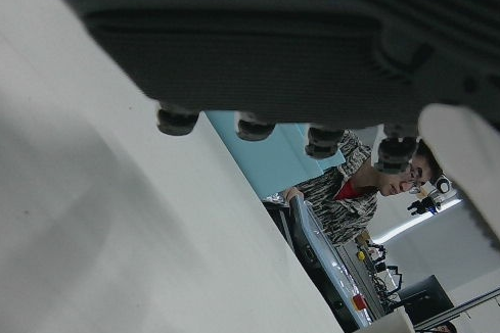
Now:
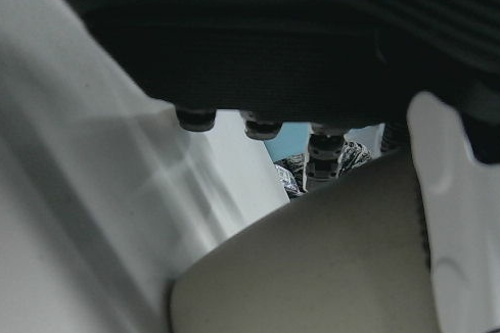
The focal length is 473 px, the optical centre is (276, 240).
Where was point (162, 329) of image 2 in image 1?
out of view
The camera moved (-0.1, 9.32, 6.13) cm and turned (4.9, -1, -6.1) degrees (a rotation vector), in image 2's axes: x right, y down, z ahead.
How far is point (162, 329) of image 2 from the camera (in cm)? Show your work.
In image 1: out of view, so can't triangulate
Depth ≈ 14.4 cm
